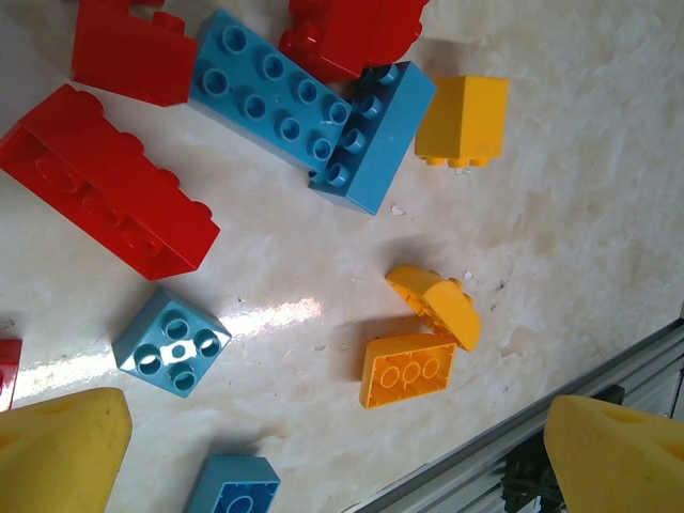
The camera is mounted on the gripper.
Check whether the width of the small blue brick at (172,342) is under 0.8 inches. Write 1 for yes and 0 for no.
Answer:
0
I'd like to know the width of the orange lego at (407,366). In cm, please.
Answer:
3.7 centimeters
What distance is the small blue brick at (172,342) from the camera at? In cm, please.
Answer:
16.2 centimeters
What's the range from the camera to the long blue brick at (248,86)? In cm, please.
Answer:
15.2 centimeters
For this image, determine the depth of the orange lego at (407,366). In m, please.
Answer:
0.238 meters
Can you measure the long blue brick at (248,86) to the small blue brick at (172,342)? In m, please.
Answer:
0.100 meters
